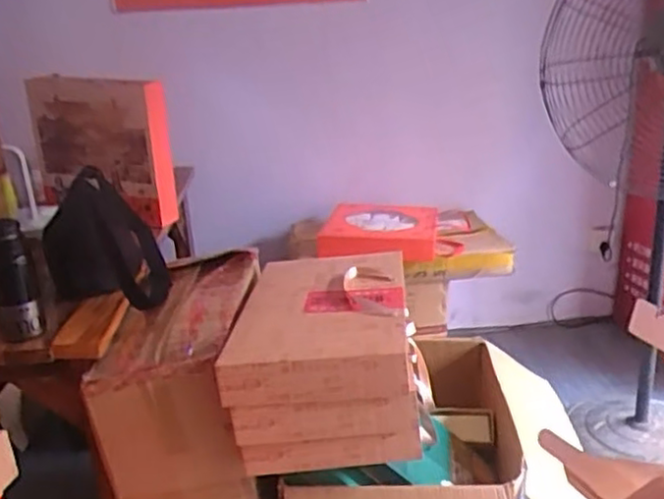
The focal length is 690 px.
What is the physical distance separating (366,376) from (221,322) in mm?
344

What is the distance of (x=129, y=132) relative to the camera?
5.552 feet

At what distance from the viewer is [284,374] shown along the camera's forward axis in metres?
1.125

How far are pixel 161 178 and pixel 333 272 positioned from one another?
538 mm

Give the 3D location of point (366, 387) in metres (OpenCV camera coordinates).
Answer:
(0.057, 0.226, 1.123)

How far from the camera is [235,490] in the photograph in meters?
1.268

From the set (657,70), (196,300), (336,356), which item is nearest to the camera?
(336,356)

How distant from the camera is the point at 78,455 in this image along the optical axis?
2.184 meters

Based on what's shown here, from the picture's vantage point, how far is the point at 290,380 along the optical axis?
1125 millimetres

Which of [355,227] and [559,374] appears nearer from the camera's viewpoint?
[355,227]

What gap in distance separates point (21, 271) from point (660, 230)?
168.7 centimetres

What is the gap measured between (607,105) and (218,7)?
125.9cm

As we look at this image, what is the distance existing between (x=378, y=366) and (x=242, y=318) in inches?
12.84

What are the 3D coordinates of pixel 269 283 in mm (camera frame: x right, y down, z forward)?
(-134, 73, 1474)

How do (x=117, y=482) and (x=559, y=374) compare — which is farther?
(x=559, y=374)

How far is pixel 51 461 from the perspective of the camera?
2.151 metres

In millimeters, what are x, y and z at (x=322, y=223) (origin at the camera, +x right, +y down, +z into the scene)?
(-33, -91, 2407)

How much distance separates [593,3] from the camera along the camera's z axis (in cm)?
153.2

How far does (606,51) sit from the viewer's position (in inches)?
64.19

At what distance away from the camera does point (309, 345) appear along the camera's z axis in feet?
3.803

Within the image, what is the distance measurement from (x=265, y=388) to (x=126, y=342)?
318mm

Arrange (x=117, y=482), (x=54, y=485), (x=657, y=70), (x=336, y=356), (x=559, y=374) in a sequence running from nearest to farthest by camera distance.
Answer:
(x=336, y=356) → (x=117, y=482) → (x=657, y=70) → (x=54, y=485) → (x=559, y=374)

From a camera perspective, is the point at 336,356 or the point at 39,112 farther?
the point at 39,112
